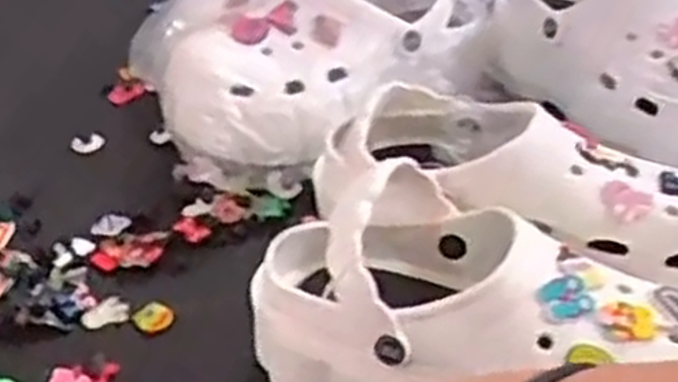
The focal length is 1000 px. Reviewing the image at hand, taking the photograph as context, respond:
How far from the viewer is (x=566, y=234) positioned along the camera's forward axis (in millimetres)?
573

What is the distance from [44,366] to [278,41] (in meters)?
0.283

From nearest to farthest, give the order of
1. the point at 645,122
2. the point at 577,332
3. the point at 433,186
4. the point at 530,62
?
the point at 577,332, the point at 433,186, the point at 645,122, the point at 530,62

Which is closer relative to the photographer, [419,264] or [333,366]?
[333,366]

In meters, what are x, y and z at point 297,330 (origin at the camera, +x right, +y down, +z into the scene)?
(-0.021, 0.072, 0.524)

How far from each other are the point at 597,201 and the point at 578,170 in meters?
0.020

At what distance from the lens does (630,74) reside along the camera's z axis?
2.288 ft

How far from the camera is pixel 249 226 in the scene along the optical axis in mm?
681

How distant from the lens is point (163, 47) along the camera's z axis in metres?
0.745

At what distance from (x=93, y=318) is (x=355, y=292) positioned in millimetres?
206

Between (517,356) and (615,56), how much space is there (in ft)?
0.960

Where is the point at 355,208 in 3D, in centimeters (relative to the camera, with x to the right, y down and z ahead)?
(0.8, 0.9, 51.2)

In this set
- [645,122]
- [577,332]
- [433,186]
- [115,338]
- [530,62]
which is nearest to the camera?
[577,332]

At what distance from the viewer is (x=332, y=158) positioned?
619 millimetres

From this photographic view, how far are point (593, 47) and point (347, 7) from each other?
17.9 cm

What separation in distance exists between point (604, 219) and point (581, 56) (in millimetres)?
212

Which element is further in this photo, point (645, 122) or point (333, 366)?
point (645, 122)

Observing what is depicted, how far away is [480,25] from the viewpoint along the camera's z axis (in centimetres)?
79.3

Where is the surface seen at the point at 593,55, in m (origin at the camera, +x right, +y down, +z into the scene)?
(0.183, -0.098, 0.742)

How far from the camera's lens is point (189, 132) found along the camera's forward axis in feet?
2.321

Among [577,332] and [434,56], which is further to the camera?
[434,56]

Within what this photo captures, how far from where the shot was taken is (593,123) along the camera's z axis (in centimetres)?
73.3

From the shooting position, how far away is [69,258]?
2.187 ft
